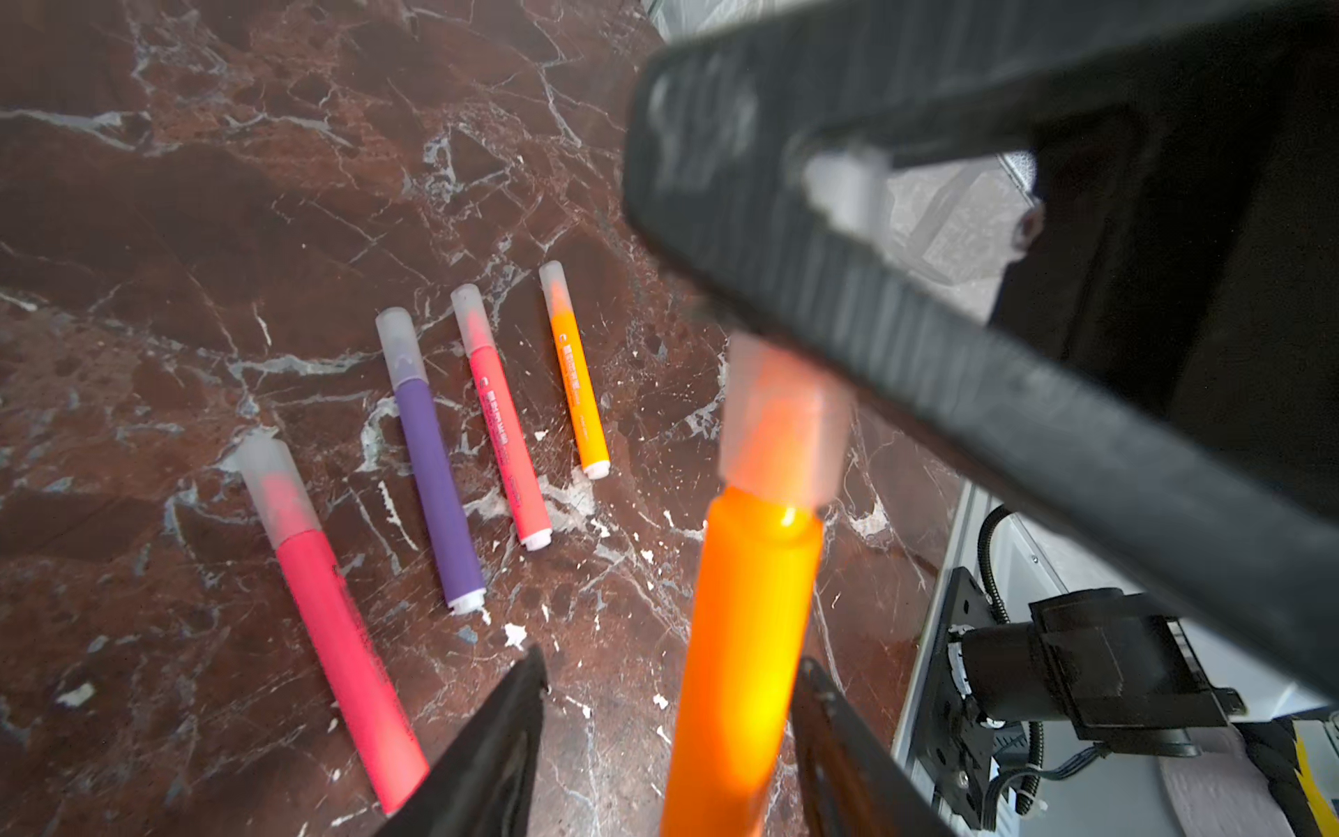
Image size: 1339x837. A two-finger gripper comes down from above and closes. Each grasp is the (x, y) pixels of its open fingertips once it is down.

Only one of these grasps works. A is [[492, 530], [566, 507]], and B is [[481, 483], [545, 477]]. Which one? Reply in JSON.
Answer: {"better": "B", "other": "off_balance"}

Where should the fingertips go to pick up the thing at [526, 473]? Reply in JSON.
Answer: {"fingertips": [[460, 417], [527, 409]]}

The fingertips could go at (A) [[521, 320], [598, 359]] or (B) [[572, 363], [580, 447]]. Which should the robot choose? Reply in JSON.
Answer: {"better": "A", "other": "too_narrow"}

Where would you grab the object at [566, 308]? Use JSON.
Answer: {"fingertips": [[540, 366], [593, 369]]}

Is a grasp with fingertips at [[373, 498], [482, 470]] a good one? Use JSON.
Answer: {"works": true}

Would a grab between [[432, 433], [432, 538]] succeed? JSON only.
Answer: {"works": false, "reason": "too_narrow"}

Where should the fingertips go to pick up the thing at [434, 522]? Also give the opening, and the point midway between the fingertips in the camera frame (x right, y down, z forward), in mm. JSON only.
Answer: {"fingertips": [[379, 465], [466, 450]], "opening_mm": 37, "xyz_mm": [-111, 17, 215]}

